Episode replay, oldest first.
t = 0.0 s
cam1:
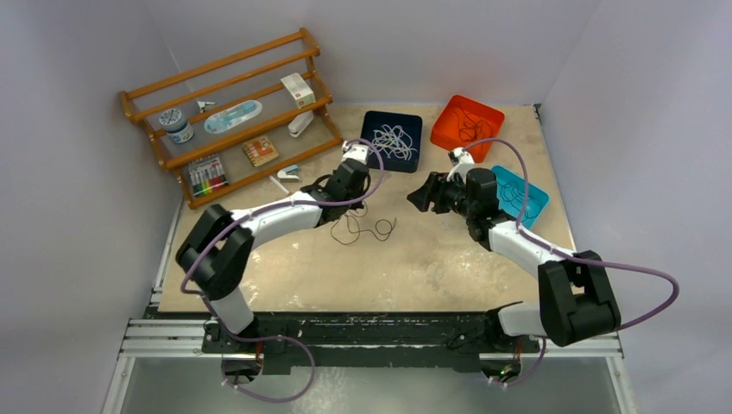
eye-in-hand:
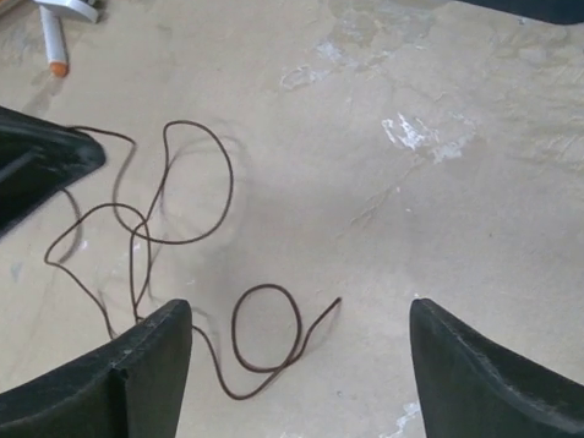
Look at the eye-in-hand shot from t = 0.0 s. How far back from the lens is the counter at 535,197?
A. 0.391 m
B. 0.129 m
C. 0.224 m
C
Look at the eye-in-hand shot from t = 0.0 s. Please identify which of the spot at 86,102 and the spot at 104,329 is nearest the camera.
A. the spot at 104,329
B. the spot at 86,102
A
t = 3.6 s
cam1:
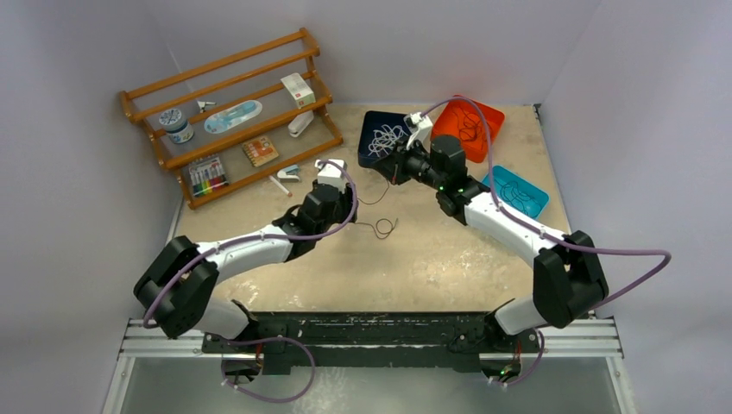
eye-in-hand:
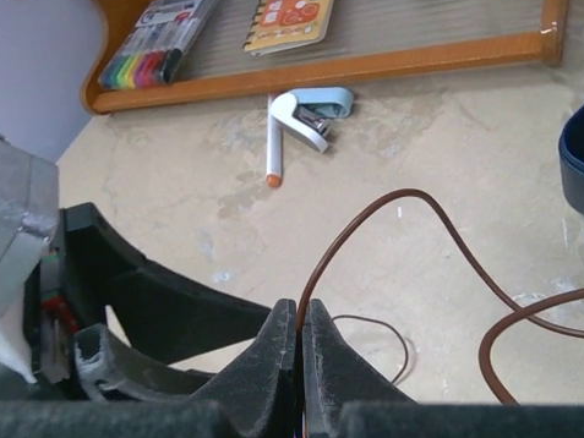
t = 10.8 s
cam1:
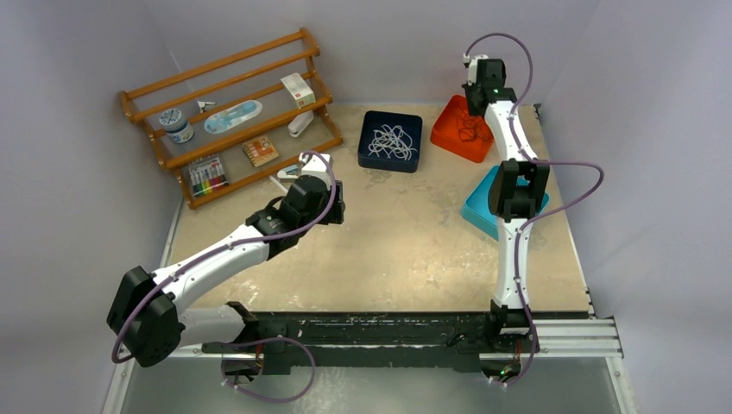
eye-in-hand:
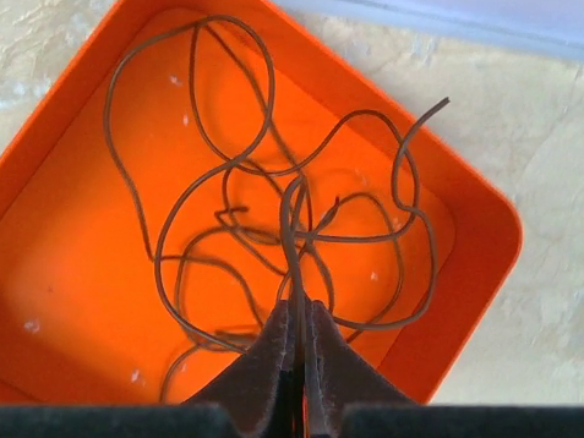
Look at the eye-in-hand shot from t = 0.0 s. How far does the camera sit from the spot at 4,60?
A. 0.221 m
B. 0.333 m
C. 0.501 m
C
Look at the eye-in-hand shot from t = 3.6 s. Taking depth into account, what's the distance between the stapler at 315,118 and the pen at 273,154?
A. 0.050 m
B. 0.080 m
A
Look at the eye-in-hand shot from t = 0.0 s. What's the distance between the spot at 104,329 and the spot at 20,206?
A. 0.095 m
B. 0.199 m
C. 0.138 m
C
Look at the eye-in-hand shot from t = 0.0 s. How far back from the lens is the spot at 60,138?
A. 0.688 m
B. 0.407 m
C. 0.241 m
C
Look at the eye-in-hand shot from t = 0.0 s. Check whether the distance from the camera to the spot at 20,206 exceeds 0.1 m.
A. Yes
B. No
A
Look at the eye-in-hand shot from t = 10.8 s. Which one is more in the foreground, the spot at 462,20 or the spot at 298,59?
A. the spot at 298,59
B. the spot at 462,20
A
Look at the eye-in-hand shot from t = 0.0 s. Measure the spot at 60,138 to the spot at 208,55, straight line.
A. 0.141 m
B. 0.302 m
A
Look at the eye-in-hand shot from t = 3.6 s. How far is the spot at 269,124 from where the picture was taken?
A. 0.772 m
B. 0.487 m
B
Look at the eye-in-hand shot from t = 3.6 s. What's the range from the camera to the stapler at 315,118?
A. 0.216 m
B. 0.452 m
B
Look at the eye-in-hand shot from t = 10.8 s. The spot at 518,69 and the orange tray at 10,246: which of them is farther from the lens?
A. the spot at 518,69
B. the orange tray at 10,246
A
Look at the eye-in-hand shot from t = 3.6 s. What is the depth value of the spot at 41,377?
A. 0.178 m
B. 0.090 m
A
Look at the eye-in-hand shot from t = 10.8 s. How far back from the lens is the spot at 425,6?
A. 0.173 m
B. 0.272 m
B
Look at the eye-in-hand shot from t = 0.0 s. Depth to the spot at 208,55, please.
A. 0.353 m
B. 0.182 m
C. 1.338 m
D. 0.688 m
A
